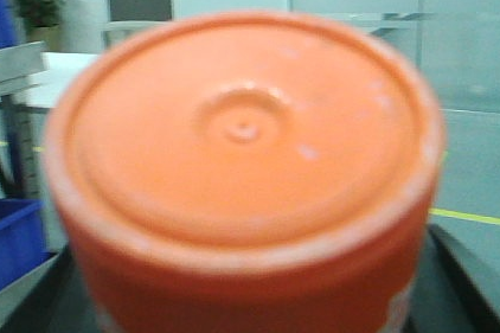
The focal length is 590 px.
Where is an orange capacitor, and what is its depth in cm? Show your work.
Location: (244, 158)
Edge pixels: (58, 210), (427, 210)
Span in the image = 427 - 58 = 369 px
Physical span ~ 4.3 cm
Depth = focal length * physical span / span in the image = 590 * 4.3 / 369 = 6.9 cm
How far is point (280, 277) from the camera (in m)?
0.062
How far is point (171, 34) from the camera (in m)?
0.086
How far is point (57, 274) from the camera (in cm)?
8.8
